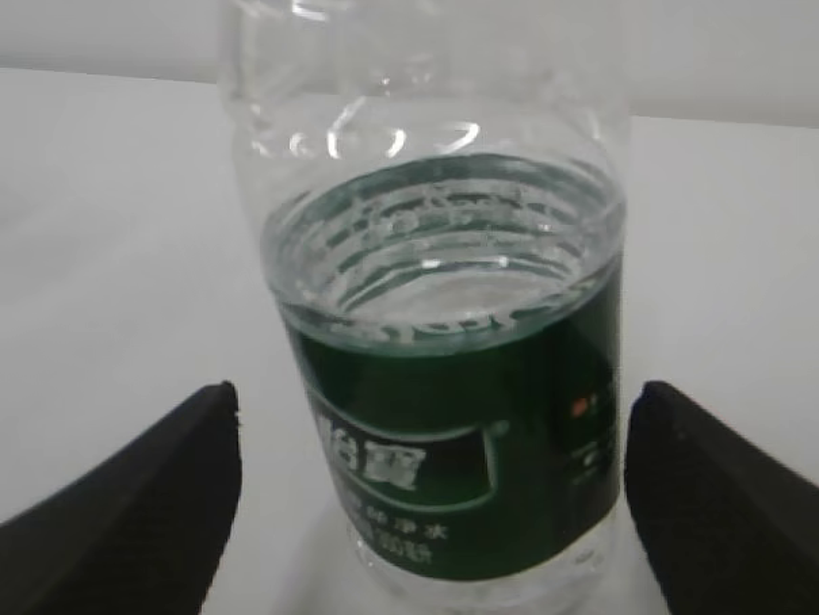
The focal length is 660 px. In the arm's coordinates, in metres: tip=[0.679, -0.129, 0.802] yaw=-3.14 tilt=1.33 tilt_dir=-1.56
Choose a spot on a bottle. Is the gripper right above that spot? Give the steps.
Bottle: pixel (431, 117)
Where the gripper would land: (441, 547)
Error right in the image: about 0.001 m
Error up in the image: about 0.261 m
Image right, in the arm's axes = (cos(yaw), sin(yaw)) = (cos(-3.14), sin(-3.14)) = (-1.000, -0.002)
Image up, in the arm's axes = (-sin(yaw), cos(yaw)) = (0.002, -1.000)
Move = error right * image right + error up * image up = 0.001 * (-1.000, -0.002) + 0.261 * (0.002, -1.000) = (0.000, -0.261) m
Target = tip + move = (0.679, -0.129) + (0.000, -0.261) = (0.679, -0.390) m
Length of the move = sqrt(0.000^2 + (-0.261)^2) = 0.261 m
Lined up (within 0.02 m)? 0.261 >= 0.02, so no
